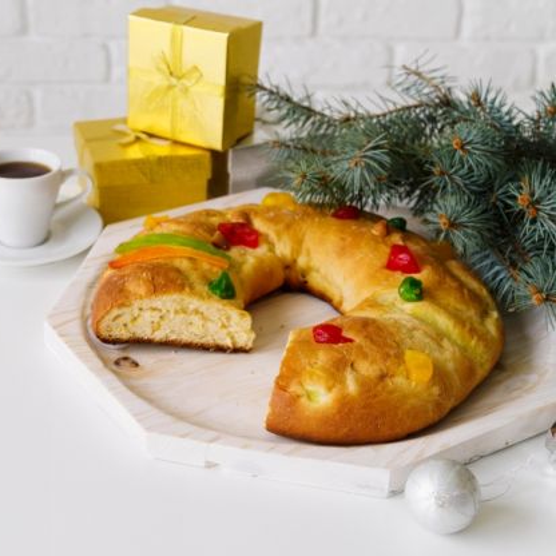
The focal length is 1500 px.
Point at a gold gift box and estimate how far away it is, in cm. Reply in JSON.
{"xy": [191, 75], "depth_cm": 119.7}
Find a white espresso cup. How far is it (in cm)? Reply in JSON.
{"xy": [24, 195], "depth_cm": 115.2}
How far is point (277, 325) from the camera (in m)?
1.082
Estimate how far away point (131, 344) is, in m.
1.054
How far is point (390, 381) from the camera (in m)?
0.953
